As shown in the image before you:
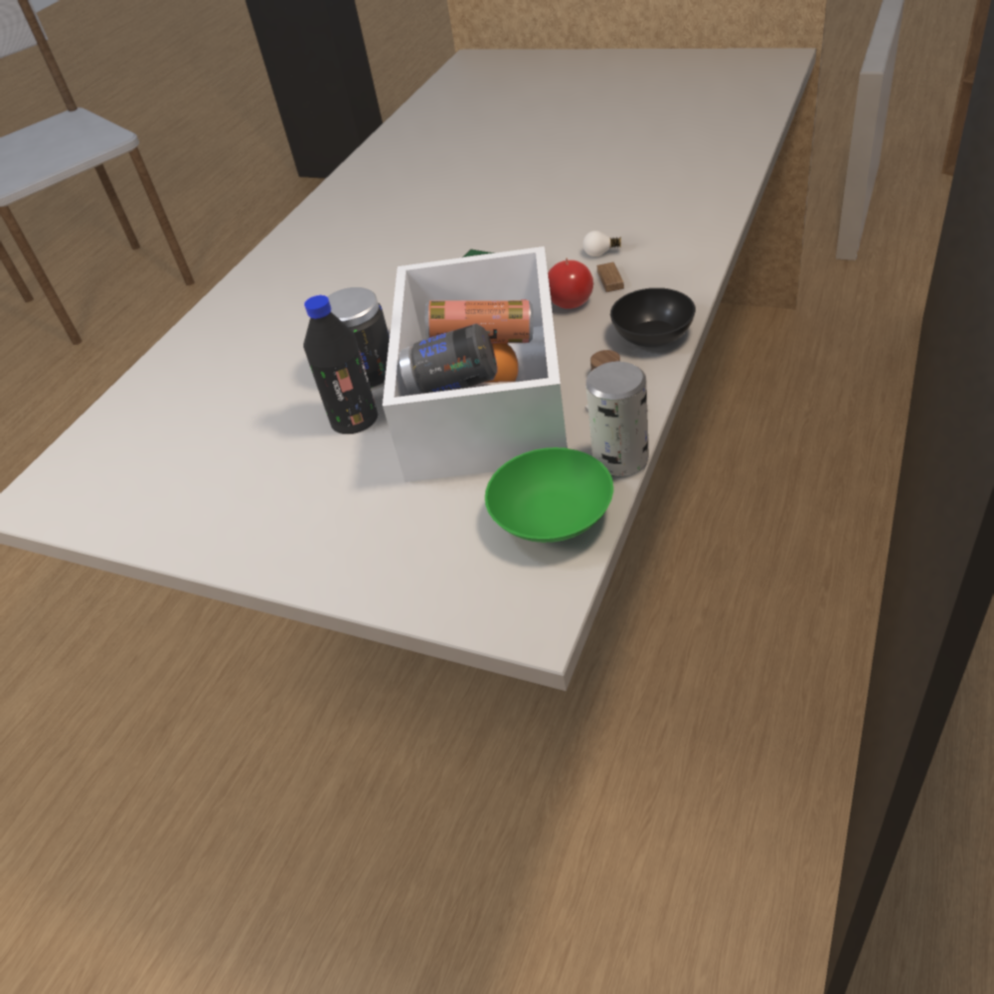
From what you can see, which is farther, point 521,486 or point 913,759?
point 521,486

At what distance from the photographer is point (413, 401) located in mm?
1031

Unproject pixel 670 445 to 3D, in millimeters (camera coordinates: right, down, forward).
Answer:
(380, -112, 2017)

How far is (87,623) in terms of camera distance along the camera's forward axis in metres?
1.884

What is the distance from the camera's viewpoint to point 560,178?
162.5cm

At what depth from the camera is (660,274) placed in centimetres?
136.1

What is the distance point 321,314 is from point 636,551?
93.0cm

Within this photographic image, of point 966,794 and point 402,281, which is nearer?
point 402,281

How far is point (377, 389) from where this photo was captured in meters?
1.259

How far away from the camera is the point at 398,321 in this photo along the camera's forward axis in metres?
1.151

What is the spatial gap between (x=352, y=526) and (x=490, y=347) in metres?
0.265

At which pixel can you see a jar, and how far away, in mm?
[448,361], 1046 mm

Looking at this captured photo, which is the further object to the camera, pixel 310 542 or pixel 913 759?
pixel 310 542

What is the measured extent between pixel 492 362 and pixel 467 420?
0.077m

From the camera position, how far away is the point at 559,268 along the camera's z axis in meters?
1.294

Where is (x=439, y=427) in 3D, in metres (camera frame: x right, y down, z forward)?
(-0.066, -0.079, 1.058)

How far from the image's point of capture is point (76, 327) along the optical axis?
9.012 feet

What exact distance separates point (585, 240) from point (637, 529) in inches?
26.02

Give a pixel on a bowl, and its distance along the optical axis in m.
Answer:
[652, 316], 1.275 m
